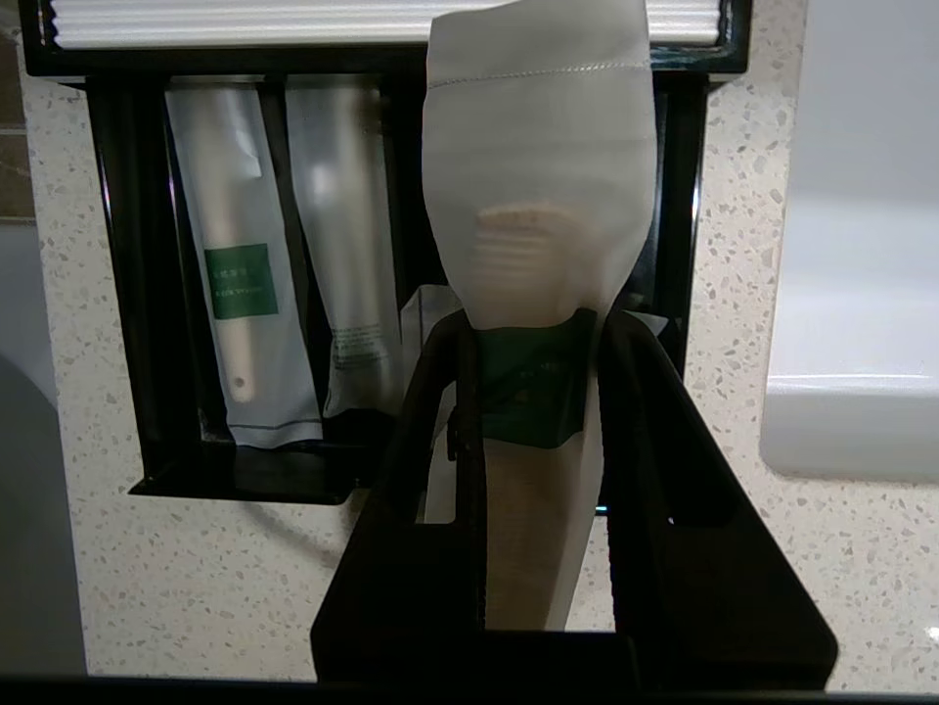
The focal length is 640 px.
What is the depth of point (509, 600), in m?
0.14
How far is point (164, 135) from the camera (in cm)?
24.1
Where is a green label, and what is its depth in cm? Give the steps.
Location: (242, 295)
Opposite edges: (235, 246), (246, 316)
Size in pixels = sqrt((246 - 235)^2 + (316 - 246)^2) = 71 px
Real size: about 2.8 cm
Depth = focal length * real size / size in pixels = 640 * 2.8 / 71 = 25.2 cm
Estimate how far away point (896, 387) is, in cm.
38.8
